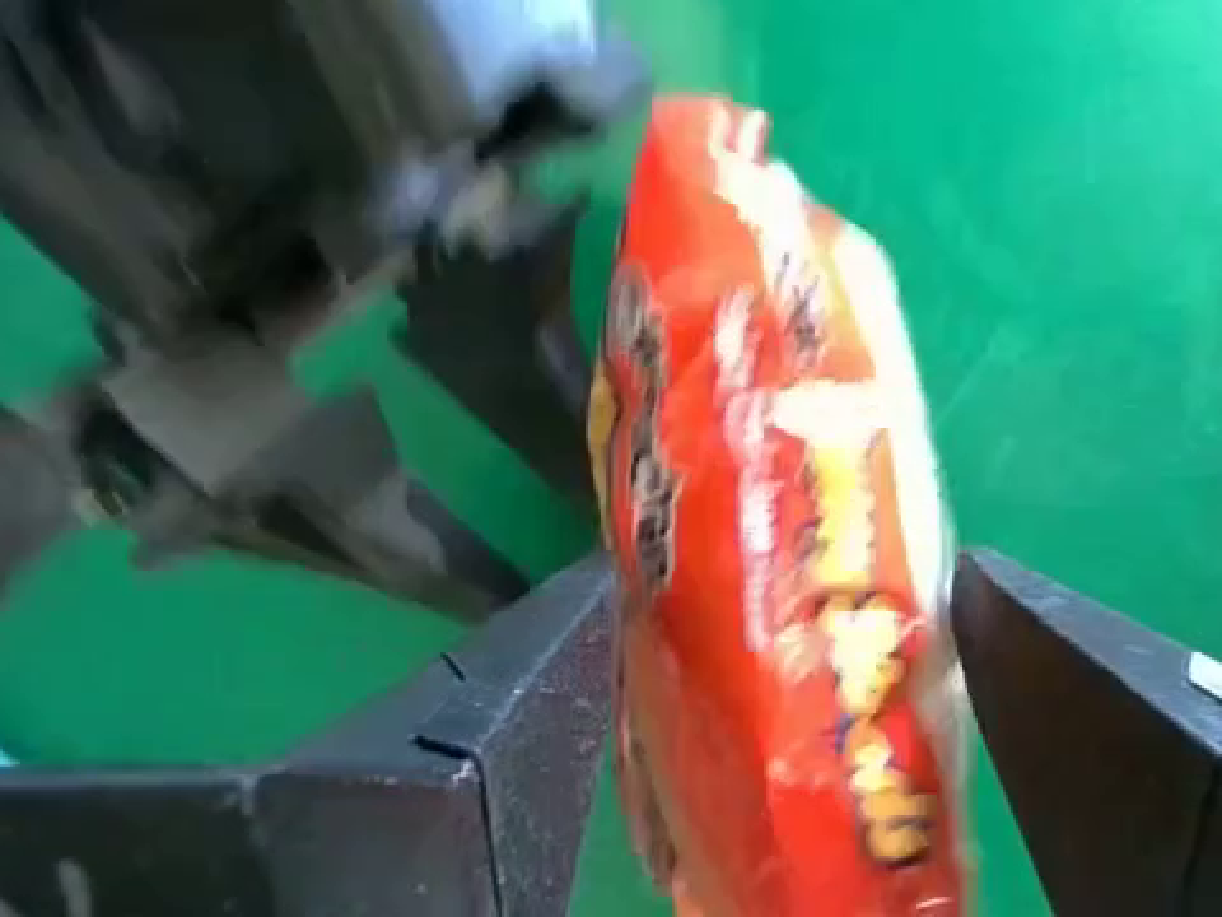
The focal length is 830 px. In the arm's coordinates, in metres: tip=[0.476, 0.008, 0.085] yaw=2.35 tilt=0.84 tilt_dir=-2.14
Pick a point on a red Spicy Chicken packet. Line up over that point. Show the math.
Red Spicy Chicken packet: pixel (765, 462)
Going straight down, the gripper lands at: (810, 601)
Gap right in the image ≈ -0.002 m
Gap up in the image ≈ 0.012 m
Image right, in the arm's axes = (cos(yaw), sin(yaw)) = (cos(2.35), sin(2.35)) = (-0.703, 0.711)
Image up, in the arm's axes = (-sin(yaw), cos(yaw)) = (-0.711, -0.703)
Move = gap right × image right + gap up × image up = -0.002 × (-0.703, 0.711) + 0.012 × (-0.711, -0.703) = (-0.007, -0.010) m
Goal = tip + move = (0.476, 0.008) + (-0.007, -0.010) = (0.469, -0.002) m
Distance to move = √((-0.007)² + (-0.010)²) = 0.012 m
Lined up to begin with (within 0.02 m)? 0.012 < 0.02, so yes
